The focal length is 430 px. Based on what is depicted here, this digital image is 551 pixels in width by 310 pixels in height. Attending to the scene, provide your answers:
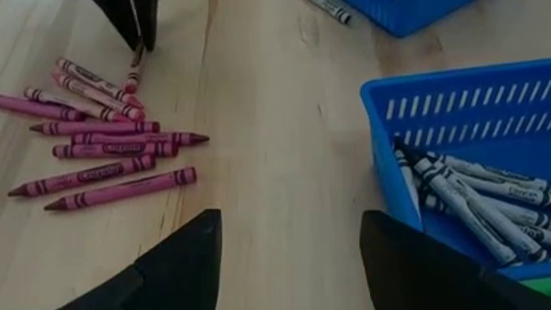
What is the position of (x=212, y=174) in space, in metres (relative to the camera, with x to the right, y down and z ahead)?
(-0.040, 0.012, 0.266)

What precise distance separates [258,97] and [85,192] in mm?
131

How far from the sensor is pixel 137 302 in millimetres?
60

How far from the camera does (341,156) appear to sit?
27.3 cm

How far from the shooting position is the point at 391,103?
0.240 m

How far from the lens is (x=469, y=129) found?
26.2 centimetres

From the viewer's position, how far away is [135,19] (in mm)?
320

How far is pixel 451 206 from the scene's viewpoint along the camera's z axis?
23.3 cm

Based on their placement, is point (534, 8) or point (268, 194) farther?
point (534, 8)

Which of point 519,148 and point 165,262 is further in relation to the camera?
point 519,148

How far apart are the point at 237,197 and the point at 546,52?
10.07 inches

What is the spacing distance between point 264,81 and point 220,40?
61mm

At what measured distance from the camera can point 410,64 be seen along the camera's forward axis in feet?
1.057

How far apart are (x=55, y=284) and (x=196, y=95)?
0.502 ft

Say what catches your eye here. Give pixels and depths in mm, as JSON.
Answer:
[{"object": "pink crayons", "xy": [100, 153], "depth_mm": 274}, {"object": "silver-grey crayons", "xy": [486, 192], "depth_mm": 246}]

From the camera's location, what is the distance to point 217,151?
0.277 metres

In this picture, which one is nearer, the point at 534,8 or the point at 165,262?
the point at 165,262

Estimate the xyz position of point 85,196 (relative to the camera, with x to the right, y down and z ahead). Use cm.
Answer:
(-11.3, 2.5, 25.2)
